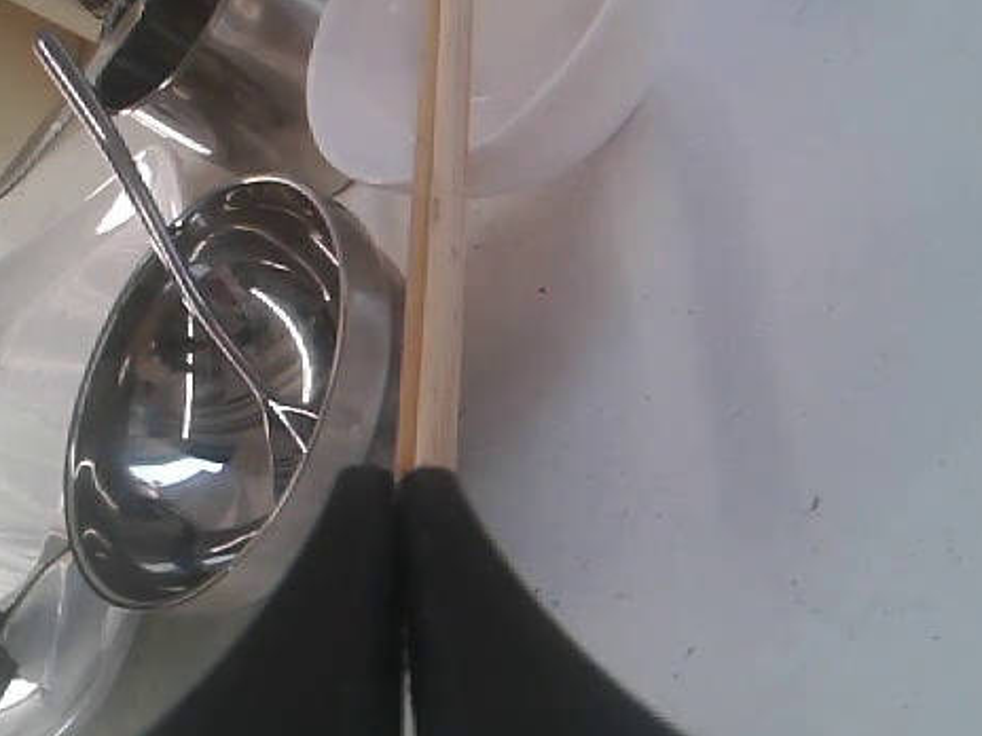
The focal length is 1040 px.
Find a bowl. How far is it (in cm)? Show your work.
Position in the image: (170, 517)
Edges: (81, 566), (370, 241)
Apparent size = √((370 − 81)² + (566 − 241)²) = 435 px
Actual size ≈ 13.8 cm
Distance = focal length × actual size / apparent size = 1040 × 13.8 / 435 = 33.0 cm
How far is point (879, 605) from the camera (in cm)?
21.6
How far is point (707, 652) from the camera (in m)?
0.24
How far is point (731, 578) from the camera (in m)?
0.24
